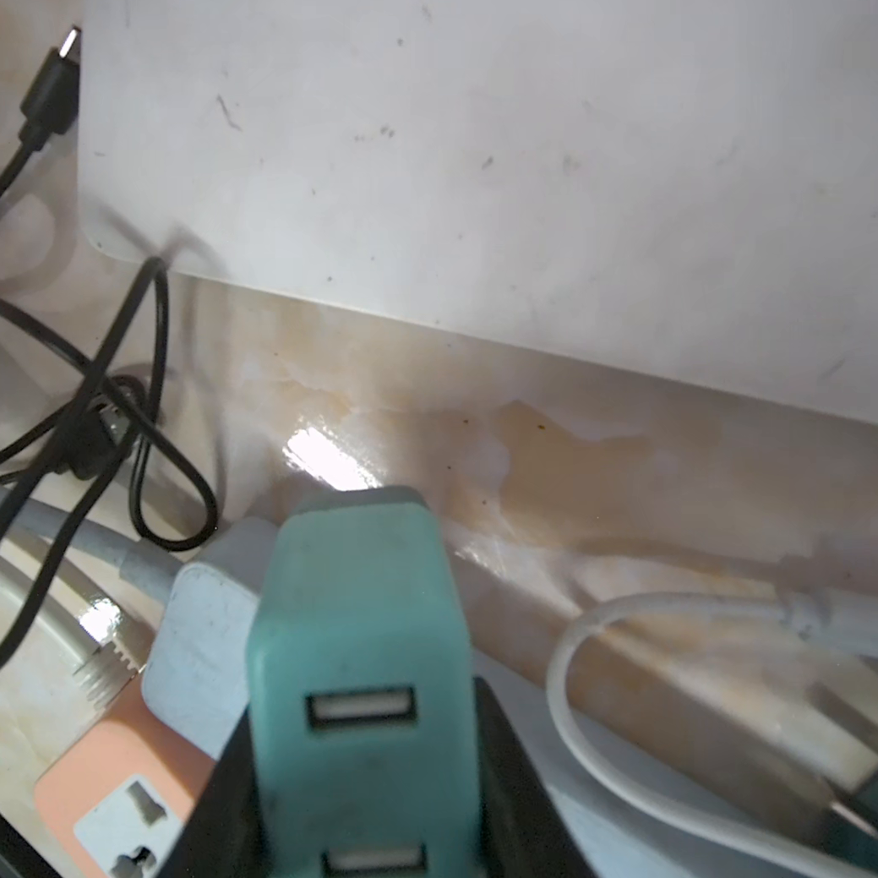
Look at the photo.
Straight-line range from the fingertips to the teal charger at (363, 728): 1.2 inches.
